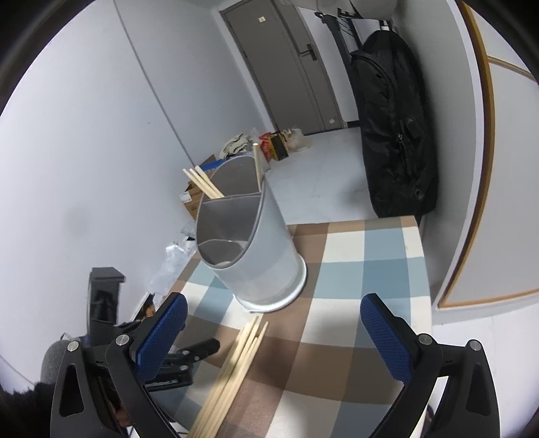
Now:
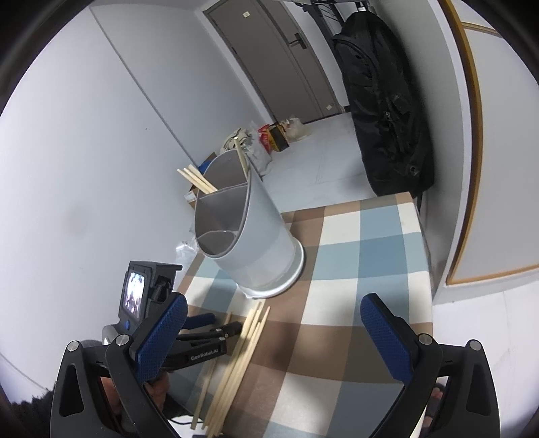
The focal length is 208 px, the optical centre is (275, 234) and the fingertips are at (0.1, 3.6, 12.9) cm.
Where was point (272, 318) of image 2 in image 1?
[270, 334]
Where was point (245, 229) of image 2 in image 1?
[254, 241]
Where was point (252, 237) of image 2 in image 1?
[260, 249]
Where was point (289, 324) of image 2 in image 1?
[288, 341]
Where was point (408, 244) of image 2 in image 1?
[411, 268]
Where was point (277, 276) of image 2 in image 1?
[278, 291]
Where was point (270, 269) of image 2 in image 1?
[273, 284]
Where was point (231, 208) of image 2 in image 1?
[238, 216]
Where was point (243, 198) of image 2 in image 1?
[254, 208]
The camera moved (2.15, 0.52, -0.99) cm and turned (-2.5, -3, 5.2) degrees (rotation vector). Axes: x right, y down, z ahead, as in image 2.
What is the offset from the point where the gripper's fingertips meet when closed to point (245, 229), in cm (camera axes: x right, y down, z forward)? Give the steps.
In image 1: (254, 241)
Lens distortion: small
Without the rotation = (254, 241) rotated by (2.5, 3, -5.2) degrees = (265, 233)
Disparity in x = 265 - 245 = 20 px
Pixels from centre = 265 - 275 = -10 px
Depth = (focal length * move right - pixels from centre * move ahead) / disparity = (208 * 2.15 - (-10) * (-0.99)) / 20 = (447.2 - 9.9) / 20 = 437.3 / 20 = 21.9 cm
Right of the camera = (x - centre x) * depth / focal length = (245 - 275) * 21.9 / 208 = -3.2 cm
Down from the camera = (y - centre y) * depth / focal length = (229 - 234) * 21.9 / 208 = -0.5 cm
From the fingertips = (right, down, depth) - fingertips = (-3.2, -0.5, 21.9) - (0.1, 3.6, 12.9) = (-3.3, -4.1, 9.0) cm
Would closing now pinch that exact spot? no
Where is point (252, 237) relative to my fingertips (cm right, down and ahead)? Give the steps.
In image 1: (260, 249)
Lens distortion: small
Without the rotation = (260, 249) rotated by (2.5, 3, -5.2) degrees = (272, 241)
Disparity in x = 272 - 252 = 20 px
Pixels from centre = 272 - 275 = -3 px
Depth = (focal length * move right - pixels from centre * move ahead) / disparity = (208 * 2.15 - (-3) * (-0.99)) / 20 = (447.2 - 2.97) / 20 = 444.23 / 20 = 22.2 cm
Right of the camera = (x - centre x) * depth / focal length = (252 - 275) * 22.2 / 208 = -2.5 cm
Down from the camera = (y - centre y) * depth / focal length = (237 - 234) * 22.2 / 208 = 0.3 cm
From the fingertips = (right, down, depth) - fingertips = (-2.5, 0.3, 22.2) - (0.1, 3.6, 12.9) = (-2.6, -3.3, 9.3) cm
Would closing now pinch that exact spot? no
